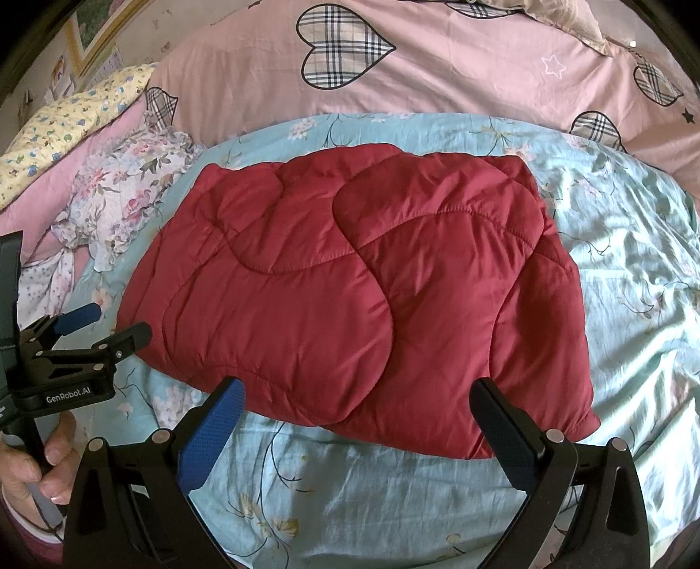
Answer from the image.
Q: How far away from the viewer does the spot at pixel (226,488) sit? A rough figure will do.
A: It's about 0.19 metres away.
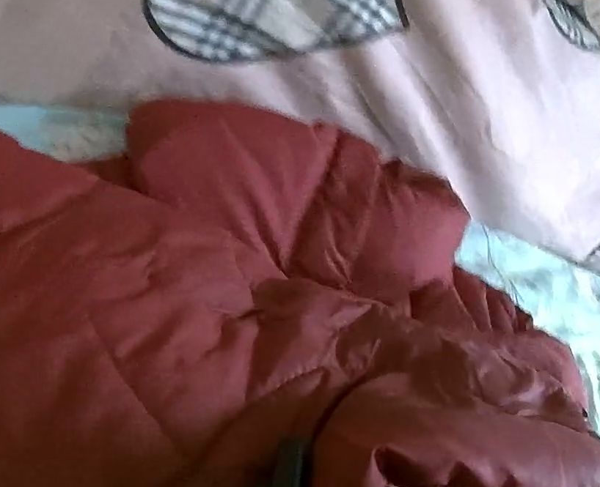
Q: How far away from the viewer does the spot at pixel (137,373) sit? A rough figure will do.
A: It's about 0.11 metres away.
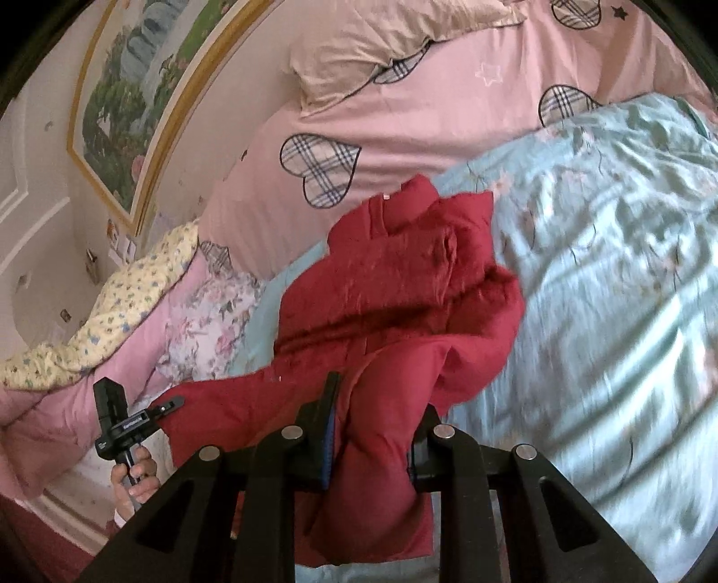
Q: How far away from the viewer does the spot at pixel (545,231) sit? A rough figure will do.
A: It's about 0.30 metres away.
